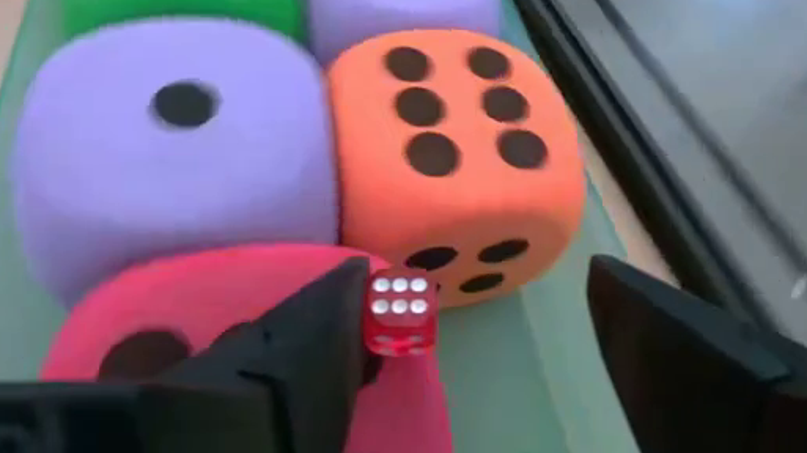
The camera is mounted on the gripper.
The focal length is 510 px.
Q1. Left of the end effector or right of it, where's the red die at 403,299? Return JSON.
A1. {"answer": "left"}

